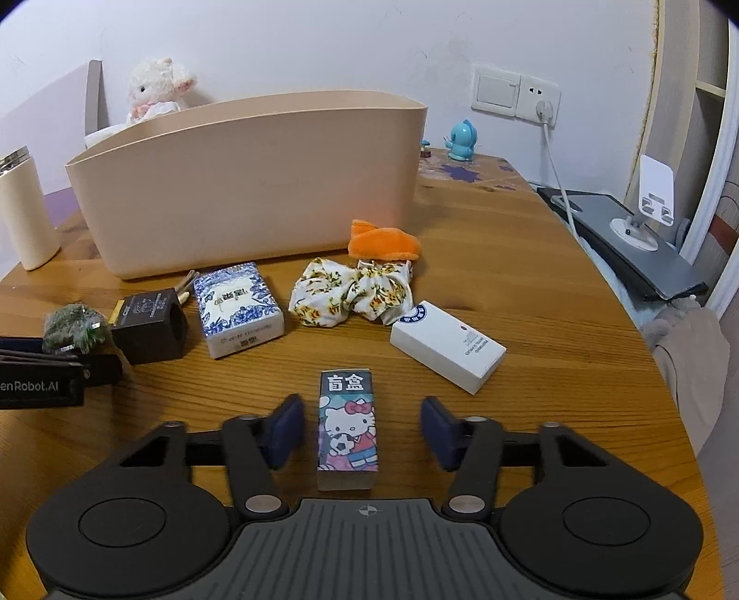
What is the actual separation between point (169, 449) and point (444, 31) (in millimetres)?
641

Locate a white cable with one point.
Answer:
(559, 183)

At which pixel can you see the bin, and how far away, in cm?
(249, 184), 20.0 cm

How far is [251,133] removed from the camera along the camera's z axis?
17.6cm

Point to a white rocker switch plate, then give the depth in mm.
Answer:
(495, 93), 474 mm

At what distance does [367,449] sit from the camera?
126mm

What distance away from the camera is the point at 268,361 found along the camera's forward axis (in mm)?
186

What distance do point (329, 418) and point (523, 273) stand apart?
0.206m

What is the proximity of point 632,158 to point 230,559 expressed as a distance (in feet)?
2.733

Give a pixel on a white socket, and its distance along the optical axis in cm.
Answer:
(540,104), 46.8 cm

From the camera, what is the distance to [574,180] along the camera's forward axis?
0.569m

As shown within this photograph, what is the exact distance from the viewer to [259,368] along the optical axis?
0.182m

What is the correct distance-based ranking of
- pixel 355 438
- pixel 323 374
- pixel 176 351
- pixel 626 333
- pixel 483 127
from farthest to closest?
pixel 483 127, pixel 626 333, pixel 176 351, pixel 323 374, pixel 355 438

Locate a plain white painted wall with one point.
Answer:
[300,41]

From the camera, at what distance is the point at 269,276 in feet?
0.801

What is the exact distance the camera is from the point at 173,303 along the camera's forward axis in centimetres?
18.1

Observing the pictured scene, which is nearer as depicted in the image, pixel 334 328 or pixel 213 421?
pixel 213 421

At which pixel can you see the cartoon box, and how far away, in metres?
(348,426), 0.133 metres

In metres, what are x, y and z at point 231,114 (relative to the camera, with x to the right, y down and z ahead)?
(-0.156, -0.234, 0.311)

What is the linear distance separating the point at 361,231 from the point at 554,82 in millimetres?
545

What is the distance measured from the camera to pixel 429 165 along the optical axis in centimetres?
46.6

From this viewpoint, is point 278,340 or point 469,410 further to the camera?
point 278,340

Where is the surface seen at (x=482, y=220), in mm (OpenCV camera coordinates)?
(114, -105, 330)
